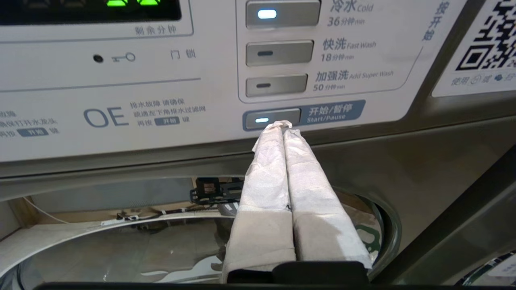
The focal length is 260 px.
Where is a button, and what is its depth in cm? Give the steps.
Pixel: (271, 13)
Edges: (246, 14), (319, 14)
Apparent size = 319 − 246 = 73 px
Actual size ≈ 2.5 cm
Depth = focal length × actual size ÷ apparent size = 260 × 2.5 ÷ 73 = 8.9 cm
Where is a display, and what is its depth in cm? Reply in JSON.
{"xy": [22, 12], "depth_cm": 8.1}
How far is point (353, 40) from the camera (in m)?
0.102
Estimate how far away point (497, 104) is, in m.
0.168
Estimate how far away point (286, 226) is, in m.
0.079
